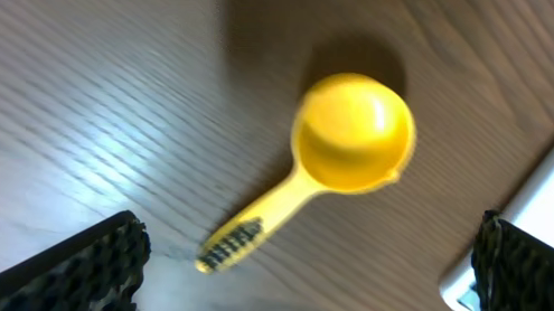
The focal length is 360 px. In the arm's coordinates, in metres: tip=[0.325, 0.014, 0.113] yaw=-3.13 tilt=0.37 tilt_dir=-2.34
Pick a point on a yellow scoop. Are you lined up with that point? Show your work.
Yellow scoop: at (353, 128)
Spot straight below the gripper: (256, 128)
Gap right in the picture ≈ 0.057 m
Gap up in the picture ≈ -0.002 m
Picture right, in the arm's axes = (cos(yaw), sin(yaw)) = (cos(-3.13), sin(-3.13)) = (-1.000, -0.012)
Picture up, in the arm's axes = (-sin(yaw), cos(yaw)) = (0.012, -1.000)
Move = gap right · picture right + gap up · picture up = 0.057 · (-1.000, -0.012) + (-0.002) · (0.012, -1.000) = (-0.057, 0.001) m
Target = tip + move = (0.325, 0.014) + (-0.057, 0.001) = (0.268, 0.015) m
Length of the move = √((-0.057)² + 0.001²) = 0.057 m
Lined up (within 0.02 m)? 0.057 ≥ 0.02, so no
